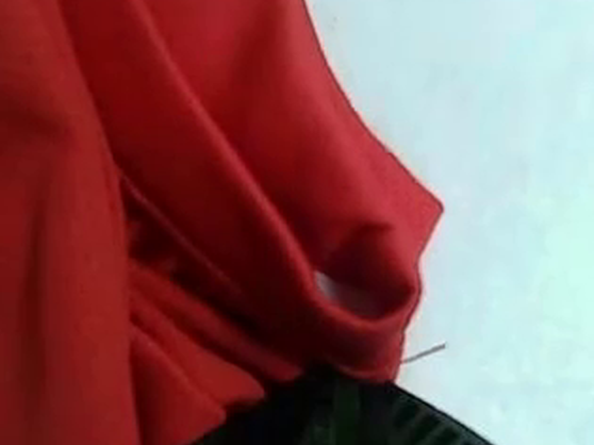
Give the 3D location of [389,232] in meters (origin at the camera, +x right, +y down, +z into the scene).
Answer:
(0.013, 0.001, 0.116)

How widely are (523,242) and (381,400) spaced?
3.1 centimetres

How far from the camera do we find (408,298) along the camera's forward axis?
0.117 m

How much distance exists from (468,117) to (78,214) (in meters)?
0.054

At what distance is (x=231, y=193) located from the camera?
0.116 meters

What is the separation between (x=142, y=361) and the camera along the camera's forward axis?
0.385 feet

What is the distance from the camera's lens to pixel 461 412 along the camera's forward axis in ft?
0.401

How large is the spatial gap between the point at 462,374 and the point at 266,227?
3.6 cm

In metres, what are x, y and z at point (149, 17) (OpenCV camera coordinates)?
(-0.018, -0.026, 0.114)

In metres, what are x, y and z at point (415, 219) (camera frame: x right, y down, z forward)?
(0.017, 0.000, 0.120)

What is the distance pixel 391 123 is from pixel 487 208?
1.8cm

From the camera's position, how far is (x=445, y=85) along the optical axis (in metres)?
0.121

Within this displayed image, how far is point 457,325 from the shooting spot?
0.400 feet

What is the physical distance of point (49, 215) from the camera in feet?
0.369

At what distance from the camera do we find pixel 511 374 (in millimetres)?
122

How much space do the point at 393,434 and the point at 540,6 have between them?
0.063 metres

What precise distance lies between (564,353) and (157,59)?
7.0 cm

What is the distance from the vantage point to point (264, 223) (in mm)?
116
